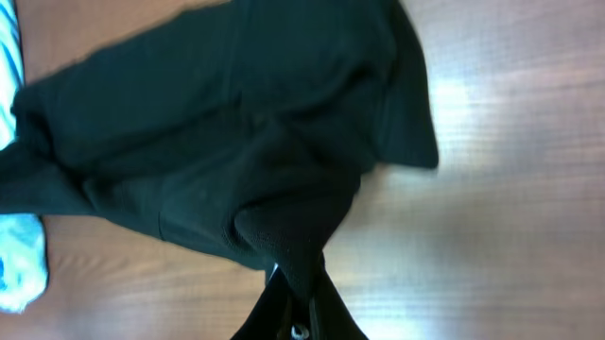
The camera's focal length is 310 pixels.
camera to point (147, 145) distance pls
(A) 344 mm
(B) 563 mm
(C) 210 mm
A
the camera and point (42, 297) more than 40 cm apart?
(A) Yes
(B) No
A
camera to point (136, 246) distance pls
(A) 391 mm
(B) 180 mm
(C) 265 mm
A
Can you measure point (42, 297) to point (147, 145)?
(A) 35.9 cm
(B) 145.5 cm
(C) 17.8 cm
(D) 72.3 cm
A
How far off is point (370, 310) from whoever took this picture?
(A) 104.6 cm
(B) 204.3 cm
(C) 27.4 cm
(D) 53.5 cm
C
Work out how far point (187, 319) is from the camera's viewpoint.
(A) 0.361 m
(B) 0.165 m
A
